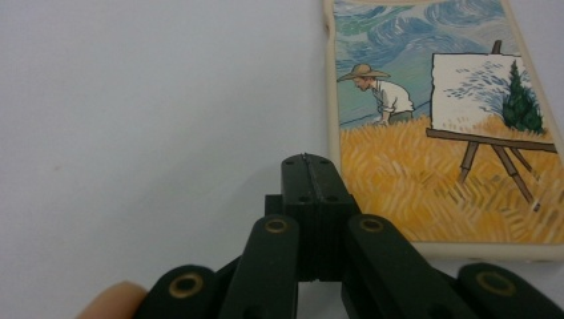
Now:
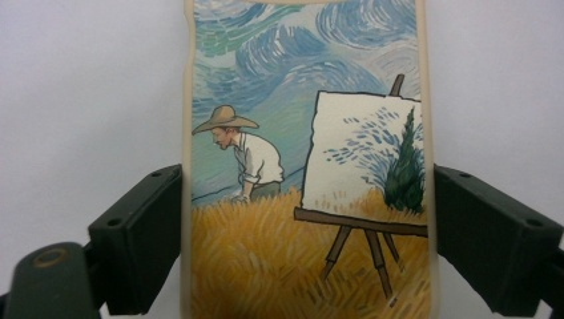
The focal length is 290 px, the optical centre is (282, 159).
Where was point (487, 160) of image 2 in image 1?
out of view
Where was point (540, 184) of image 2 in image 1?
out of view
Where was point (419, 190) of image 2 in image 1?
moved
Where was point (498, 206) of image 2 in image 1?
on the gripper
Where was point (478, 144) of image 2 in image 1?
out of view
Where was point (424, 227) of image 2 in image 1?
moved
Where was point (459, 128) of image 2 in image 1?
out of view
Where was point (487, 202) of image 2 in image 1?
out of view
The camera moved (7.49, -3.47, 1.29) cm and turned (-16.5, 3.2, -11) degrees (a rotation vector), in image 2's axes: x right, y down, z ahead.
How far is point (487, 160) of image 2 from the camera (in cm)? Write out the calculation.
Match in image 1: out of view, so can't triangulate
Estimated depth ~ 10.3 cm
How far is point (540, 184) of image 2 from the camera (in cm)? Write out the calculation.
Match in image 1: out of view, so can't triangulate
Estimated depth ~ 10.1 cm
